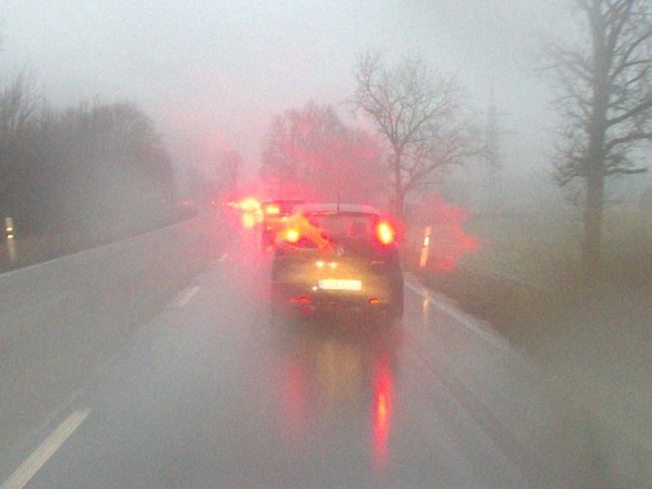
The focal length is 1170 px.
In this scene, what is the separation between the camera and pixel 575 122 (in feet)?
90.1

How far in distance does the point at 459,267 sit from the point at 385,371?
13.0 metres

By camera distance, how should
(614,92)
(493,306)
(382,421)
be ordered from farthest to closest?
(614,92)
(493,306)
(382,421)

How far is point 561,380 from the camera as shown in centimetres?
1049

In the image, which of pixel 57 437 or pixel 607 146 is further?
pixel 607 146

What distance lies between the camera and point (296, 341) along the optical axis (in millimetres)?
13709

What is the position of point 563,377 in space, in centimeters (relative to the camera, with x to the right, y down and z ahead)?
(213, 113, 1055)

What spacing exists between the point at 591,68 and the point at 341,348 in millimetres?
15474

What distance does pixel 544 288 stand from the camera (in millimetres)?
16578

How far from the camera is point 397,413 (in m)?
13.8

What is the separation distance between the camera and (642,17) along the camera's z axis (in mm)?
25483

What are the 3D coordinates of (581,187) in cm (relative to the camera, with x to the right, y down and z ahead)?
(589, -126, 2706)

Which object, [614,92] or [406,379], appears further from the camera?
[614,92]

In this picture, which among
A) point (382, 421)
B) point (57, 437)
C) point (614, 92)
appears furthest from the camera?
point (614, 92)

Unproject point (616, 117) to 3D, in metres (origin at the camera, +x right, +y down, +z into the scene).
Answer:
(6.64, -2.78, 26.81)

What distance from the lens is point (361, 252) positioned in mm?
13789

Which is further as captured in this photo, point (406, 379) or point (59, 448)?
point (406, 379)

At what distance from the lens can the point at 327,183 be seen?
45.6 feet

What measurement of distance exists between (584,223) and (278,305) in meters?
14.7

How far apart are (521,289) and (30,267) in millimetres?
12088

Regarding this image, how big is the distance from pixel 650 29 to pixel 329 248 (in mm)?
14231

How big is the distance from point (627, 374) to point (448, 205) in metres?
16.7

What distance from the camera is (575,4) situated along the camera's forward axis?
2721cm
